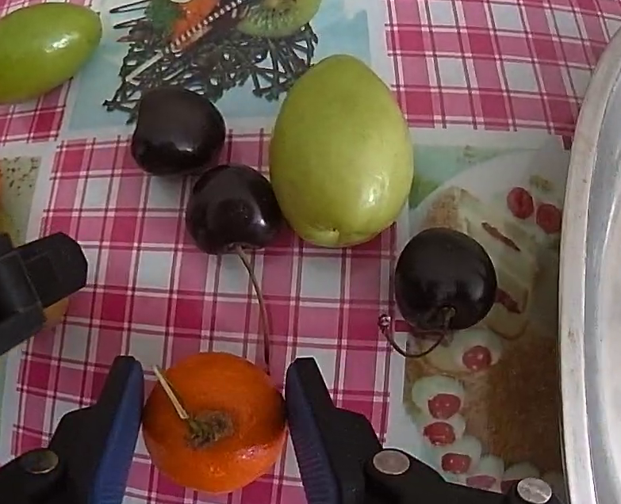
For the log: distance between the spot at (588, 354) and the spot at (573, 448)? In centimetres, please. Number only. 3.8
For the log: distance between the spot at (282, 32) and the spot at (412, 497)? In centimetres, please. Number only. 15.5
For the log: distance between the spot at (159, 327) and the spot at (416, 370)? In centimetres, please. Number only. 7.9
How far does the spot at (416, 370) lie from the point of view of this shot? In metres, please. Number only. 0.136
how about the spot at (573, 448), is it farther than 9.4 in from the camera No.
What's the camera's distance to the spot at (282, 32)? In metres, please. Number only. 0.167
